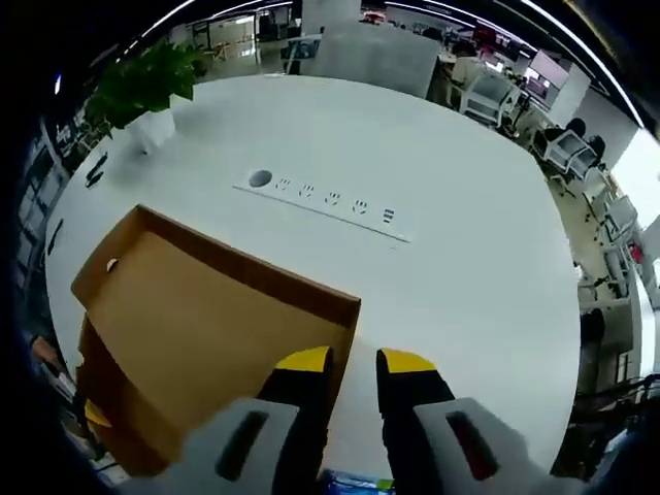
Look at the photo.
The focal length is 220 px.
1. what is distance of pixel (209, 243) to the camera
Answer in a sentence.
Pixel (209, 243) is at a depth of 16.8 centimeters.
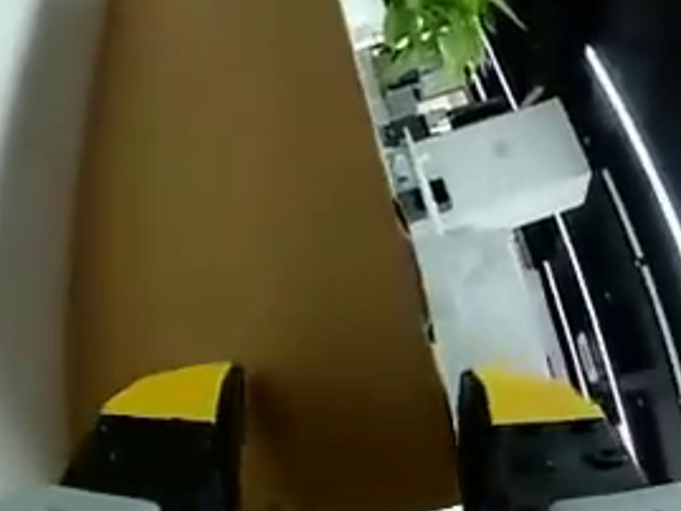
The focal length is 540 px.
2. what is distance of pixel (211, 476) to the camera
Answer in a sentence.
Pixel (211, 476) is at a depth of 7.8 centimeters.
